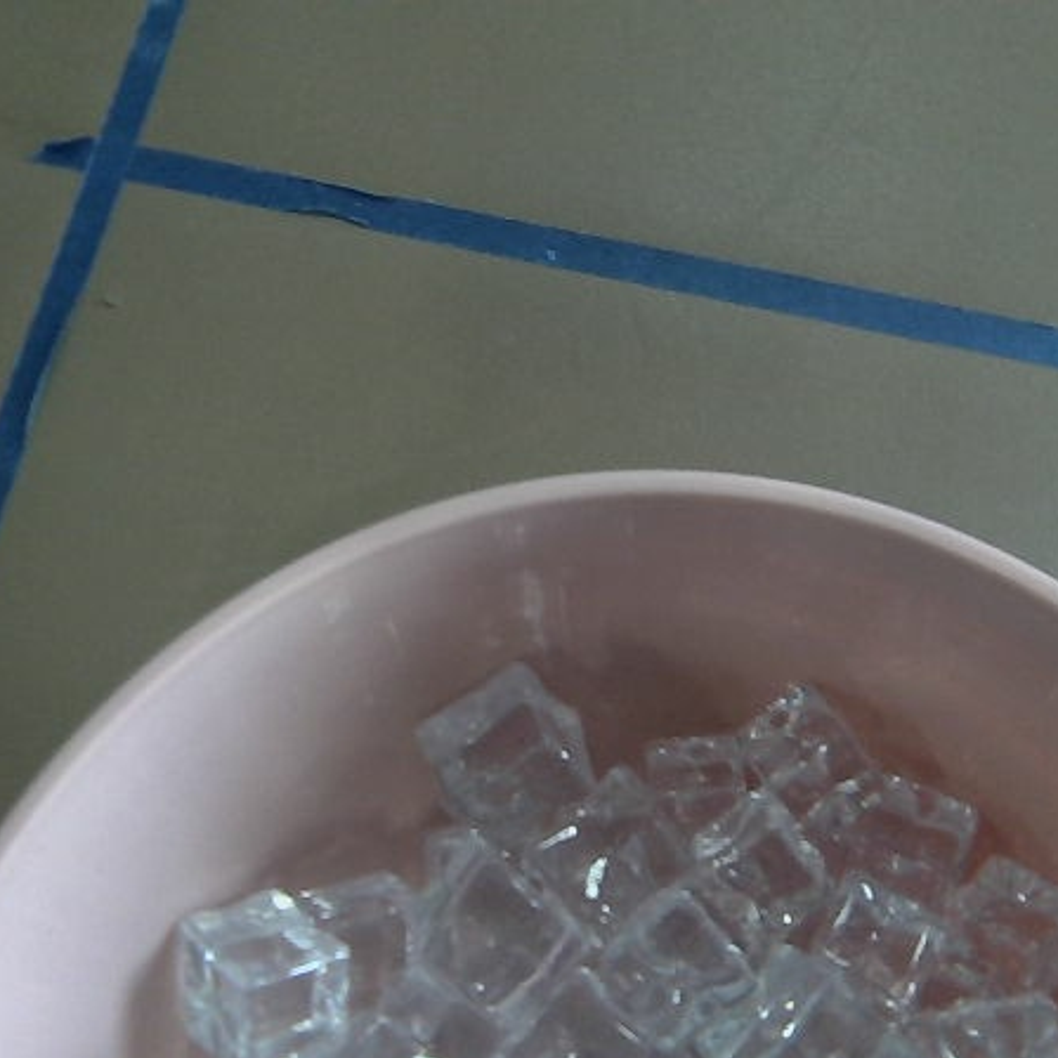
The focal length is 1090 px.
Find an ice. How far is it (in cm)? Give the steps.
Position in the image: (504, 749)
Edges: (446, 800), (574, 716)
Size in the image = √((574 - 446)² + (800 - 716)²) = 153 px
Actual size ≈ 2.8 cm
Distance = focal length × actual size / size in the image = 1090 × 2.8 / 153 = 19.9 cm
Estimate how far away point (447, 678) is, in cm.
19.4
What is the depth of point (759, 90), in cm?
27.4
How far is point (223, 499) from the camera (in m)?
0.25
